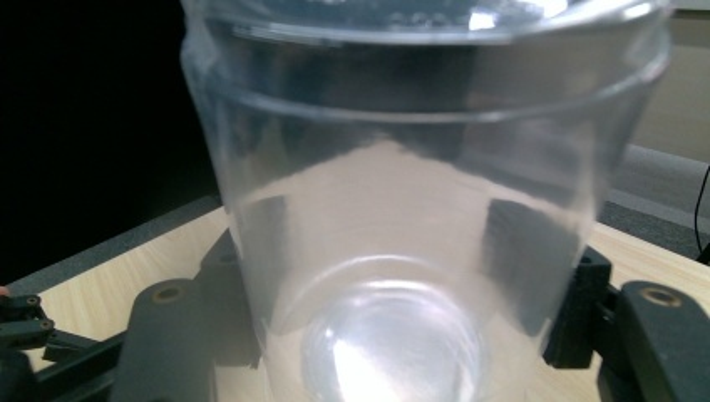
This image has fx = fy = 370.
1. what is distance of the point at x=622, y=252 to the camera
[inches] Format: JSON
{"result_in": 14.0}
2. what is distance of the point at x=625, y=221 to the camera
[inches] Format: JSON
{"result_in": 56.5}
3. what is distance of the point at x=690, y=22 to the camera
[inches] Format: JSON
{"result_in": 44.8}
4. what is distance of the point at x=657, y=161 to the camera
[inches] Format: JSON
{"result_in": 54.1}
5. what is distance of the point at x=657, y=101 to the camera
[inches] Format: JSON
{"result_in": 50.6}
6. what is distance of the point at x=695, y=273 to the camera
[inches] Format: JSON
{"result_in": 12.9}
